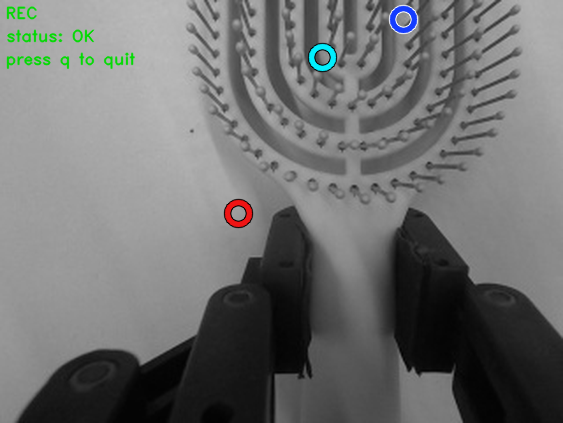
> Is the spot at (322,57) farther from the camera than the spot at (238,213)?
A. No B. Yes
A
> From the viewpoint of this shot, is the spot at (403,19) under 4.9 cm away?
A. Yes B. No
B
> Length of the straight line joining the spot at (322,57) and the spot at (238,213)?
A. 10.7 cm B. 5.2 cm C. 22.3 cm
B
